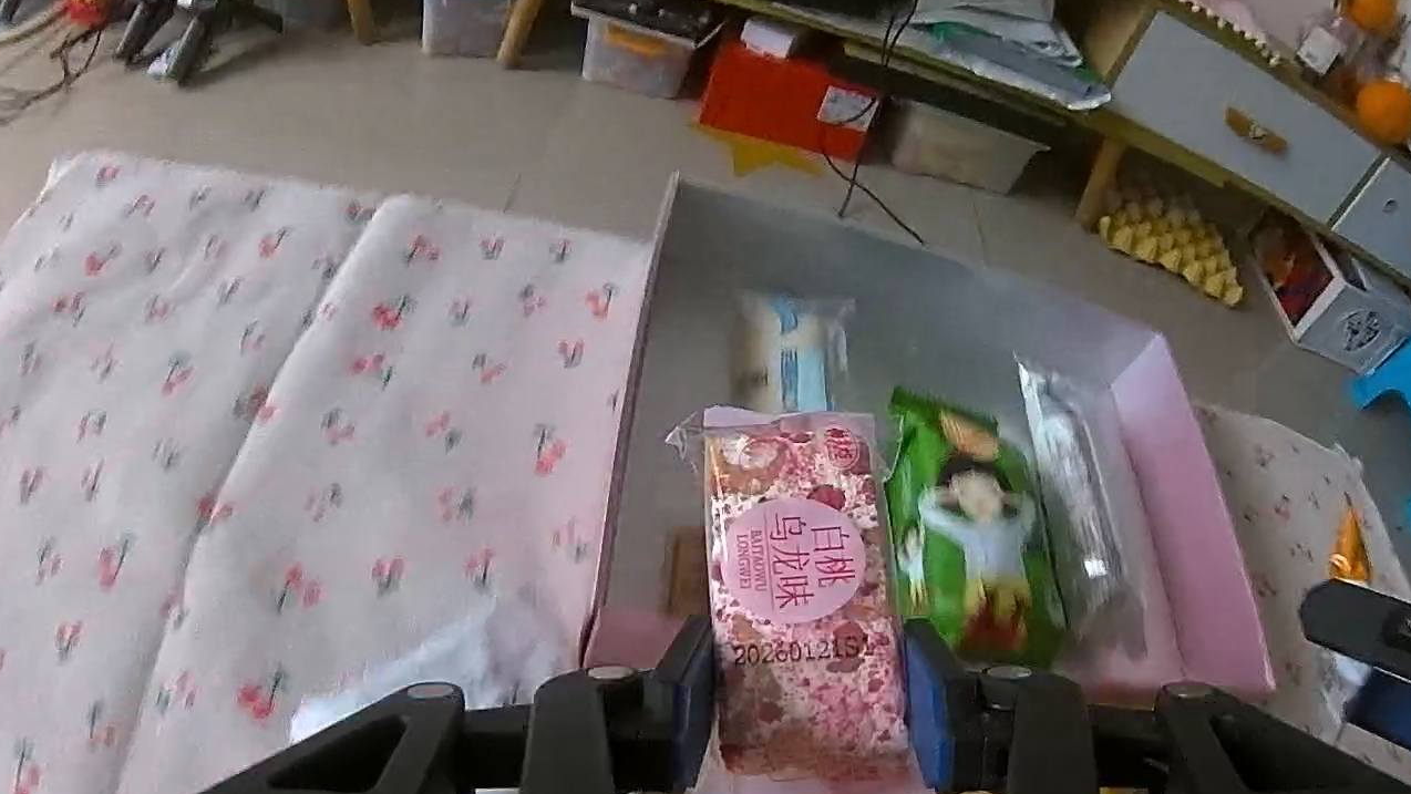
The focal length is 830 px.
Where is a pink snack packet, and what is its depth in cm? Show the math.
Position in the image: (804, 579)
Edge pixels: (710, 600), (891, 589)
Size in pixels = √((891 - 710)² + (600 - 589)²) = 181 px
Actual size ≈ 3.2 cm
Depth = focal length × actual size / size in pixels = 830 × 3.2 / 181 = 14.7 cm
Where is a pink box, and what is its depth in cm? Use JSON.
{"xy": [1203, 491], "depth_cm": 32.5}
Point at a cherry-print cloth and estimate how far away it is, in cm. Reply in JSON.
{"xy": [206, 402], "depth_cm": 23.1}
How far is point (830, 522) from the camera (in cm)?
15.2
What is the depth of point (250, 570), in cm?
20.6
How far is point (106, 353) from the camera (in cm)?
22.4
